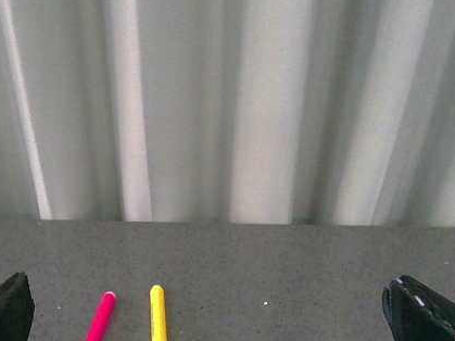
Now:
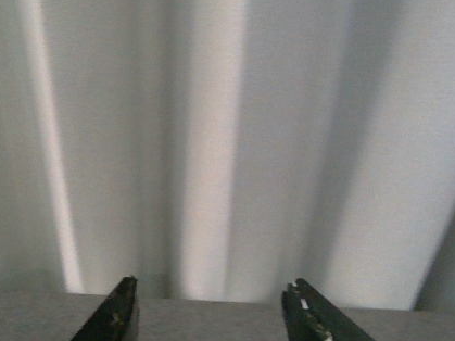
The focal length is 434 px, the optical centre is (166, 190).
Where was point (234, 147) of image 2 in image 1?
[141, 99]
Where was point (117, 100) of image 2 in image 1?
[68, 73]
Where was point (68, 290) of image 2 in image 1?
[40, 215]
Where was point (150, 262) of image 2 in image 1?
[102, 197]
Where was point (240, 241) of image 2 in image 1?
[157, 171]
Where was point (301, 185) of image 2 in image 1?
[200, 131]
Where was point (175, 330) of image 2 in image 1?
[115, 238]
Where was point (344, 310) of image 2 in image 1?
[240, 224]
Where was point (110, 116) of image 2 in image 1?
[63, 84]
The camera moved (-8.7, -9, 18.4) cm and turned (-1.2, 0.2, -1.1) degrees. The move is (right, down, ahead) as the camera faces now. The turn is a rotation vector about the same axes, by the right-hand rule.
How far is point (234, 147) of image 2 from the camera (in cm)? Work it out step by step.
Match in image 1: (141, 99)
Lens distortion: small
With the camera's turn undone = (141, 99) rotated by (1.2, -0.2, 1.1) degrees = (141, 89)
Disparity in x = 141 − 234 = -93 px
Pixels from centre = 141 − 166 = -25 px
Depth = (focal length × move right − pixels from centre × move ahead) / disparity = (434 × (-8.7) − (-25) × 18.4) / (-93) = (-3775.8 − (-460)) / (-93) = -3315.8 / (-93) = 35.7 cm
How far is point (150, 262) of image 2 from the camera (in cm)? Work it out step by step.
Match in image 1: (102, 197)
Lens distortion: small
With the camera's turn undone = (102, 197) rotated by (1.2, -0.2, 1.1) degrees = (100, 187)
Disparity in y = 187 − 262 = -75 px
Pixels from centre = 187 − 190 = -3 px
Depth = (focal length × move down − pixels from centre × move ahead) / disparity = (434 × (-9) − (-3) × 18.4) / (-75) = (-3906 − (-55.2)) / (-75) = -3850.8 / (-75) = 51.3 cm
